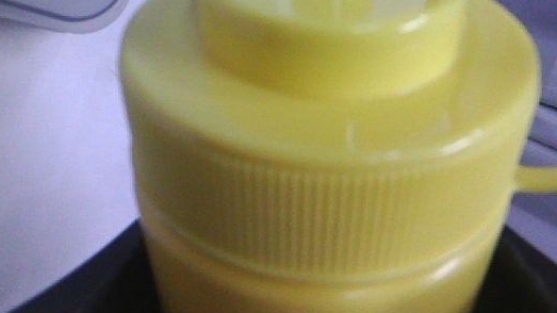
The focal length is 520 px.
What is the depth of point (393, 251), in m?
0.065
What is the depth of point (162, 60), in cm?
6.9
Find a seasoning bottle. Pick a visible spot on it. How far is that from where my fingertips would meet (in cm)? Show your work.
Where the fingertips would meet: at (327, 244), depth ≈ 11.7 cm
Seasoning bottle: at (332, 97), depth ≈ 6.4 cm
Ahead = object depth − fingertip depth = 6.4 − 11.7 = -5.3 cm
Right of the fingertips ≈ -0.1 cm
Down from the fingertips ≈ -3.2 cm
Straight-line distance = √(ahead² + right² + down²) = √((-5.3)² + (-0.1)² + (-3.2)²) = 6.2 cm
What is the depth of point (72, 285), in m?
0.077
